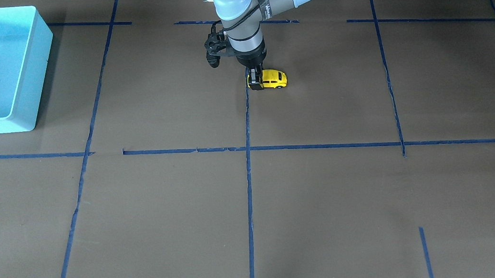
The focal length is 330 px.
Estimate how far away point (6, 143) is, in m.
0.813
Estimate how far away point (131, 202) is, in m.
0.771
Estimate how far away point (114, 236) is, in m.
0.739
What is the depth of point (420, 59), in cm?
96.9
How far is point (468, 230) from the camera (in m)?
0.778
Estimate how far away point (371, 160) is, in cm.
83.9
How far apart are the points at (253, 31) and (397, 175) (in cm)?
49.8
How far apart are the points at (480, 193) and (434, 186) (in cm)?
11.6
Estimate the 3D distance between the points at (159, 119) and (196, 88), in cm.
12.7
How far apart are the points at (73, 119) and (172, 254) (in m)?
0.433
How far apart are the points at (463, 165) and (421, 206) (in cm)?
16.7
